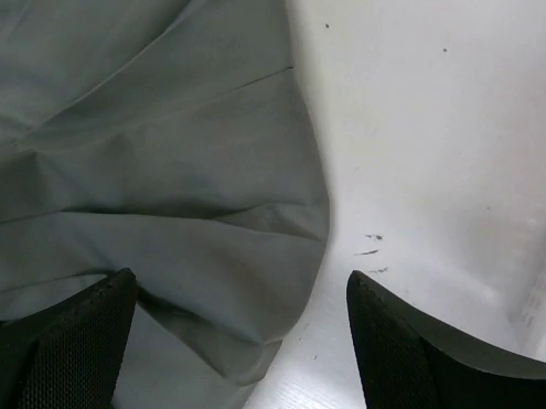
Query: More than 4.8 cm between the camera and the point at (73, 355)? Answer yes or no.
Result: yes
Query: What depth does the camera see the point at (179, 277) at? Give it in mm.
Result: 264
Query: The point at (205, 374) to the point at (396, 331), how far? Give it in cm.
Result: 17.5
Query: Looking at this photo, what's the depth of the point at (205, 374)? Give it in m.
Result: 0.242
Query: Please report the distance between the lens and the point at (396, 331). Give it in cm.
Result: 9.6
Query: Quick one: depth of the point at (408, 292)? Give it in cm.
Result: 28.9
